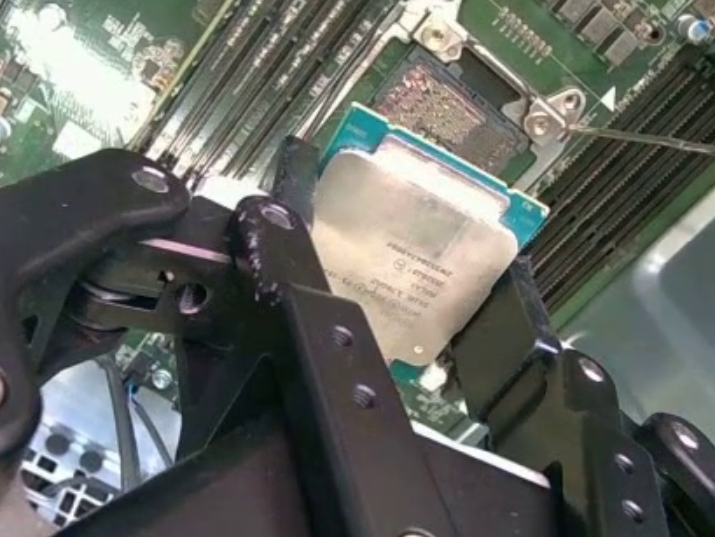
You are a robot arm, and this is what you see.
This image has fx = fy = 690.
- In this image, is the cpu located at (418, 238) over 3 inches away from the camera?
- yes
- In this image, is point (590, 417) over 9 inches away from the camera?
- no
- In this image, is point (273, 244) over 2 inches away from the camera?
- yes
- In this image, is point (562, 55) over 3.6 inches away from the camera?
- yes
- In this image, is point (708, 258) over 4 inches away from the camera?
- yes
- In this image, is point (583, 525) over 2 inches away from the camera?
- yes
